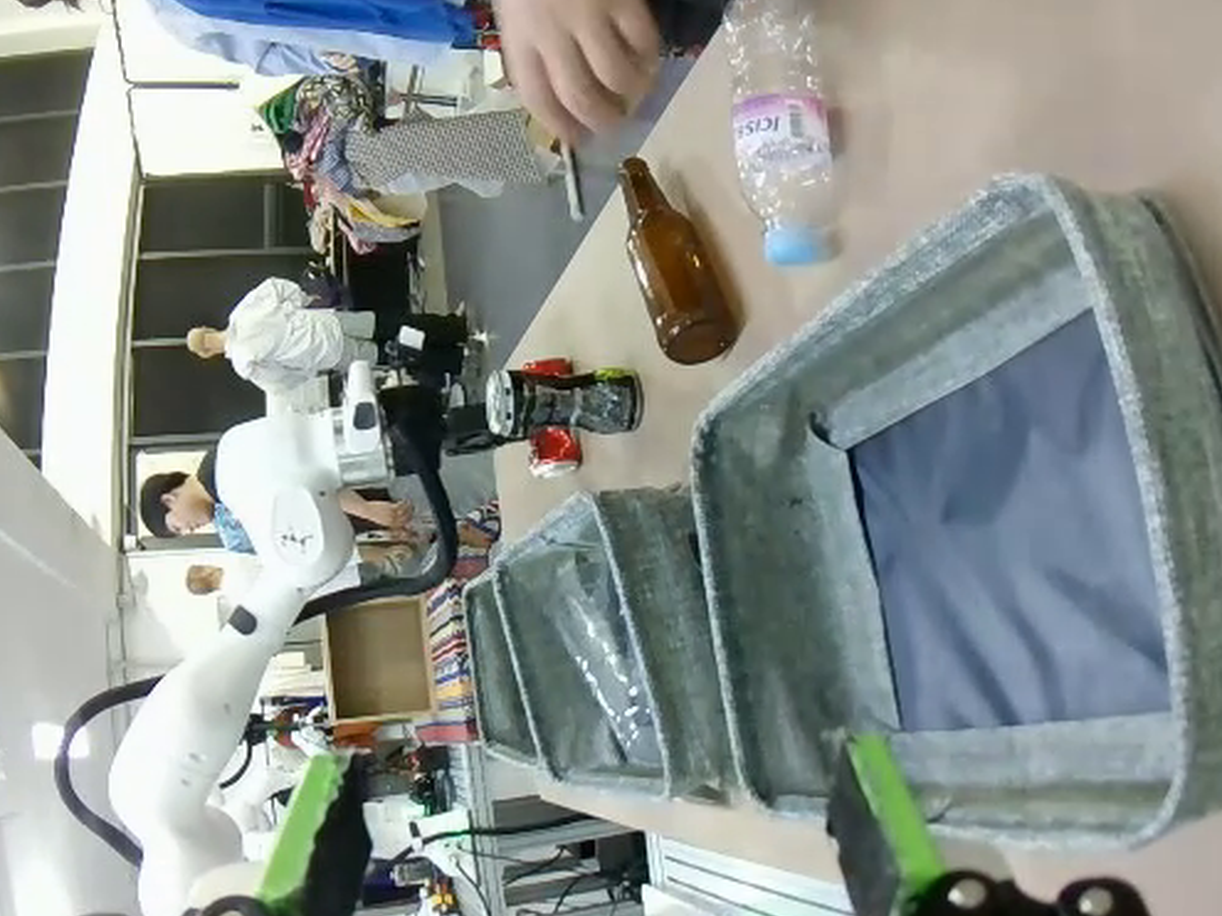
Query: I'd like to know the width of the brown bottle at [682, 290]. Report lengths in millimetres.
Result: 50 millimetres
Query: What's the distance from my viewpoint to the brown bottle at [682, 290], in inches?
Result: 23.6 inches
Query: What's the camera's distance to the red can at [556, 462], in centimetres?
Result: 97.4 centimetres
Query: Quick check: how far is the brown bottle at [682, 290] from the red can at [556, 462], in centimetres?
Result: 39.9 centimetres
